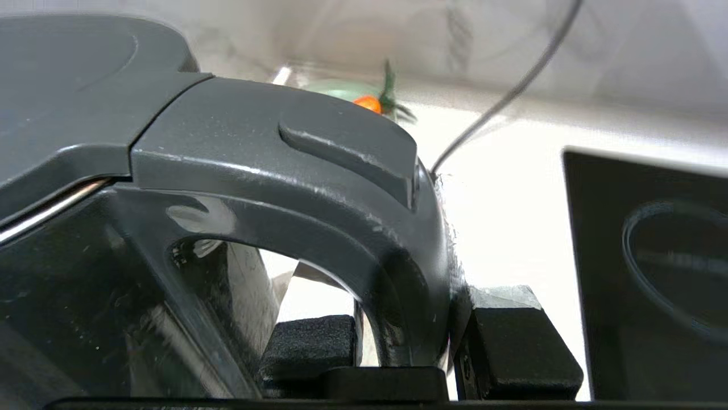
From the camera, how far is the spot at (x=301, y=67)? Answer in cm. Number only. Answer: 63.2
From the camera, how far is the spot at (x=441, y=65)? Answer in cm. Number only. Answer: 58.4
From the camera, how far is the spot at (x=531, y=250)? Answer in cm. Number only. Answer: 47.0
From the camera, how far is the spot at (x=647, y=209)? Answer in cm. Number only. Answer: 50.2
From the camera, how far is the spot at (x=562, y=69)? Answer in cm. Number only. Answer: 54.7
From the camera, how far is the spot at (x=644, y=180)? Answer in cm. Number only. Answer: 53.1
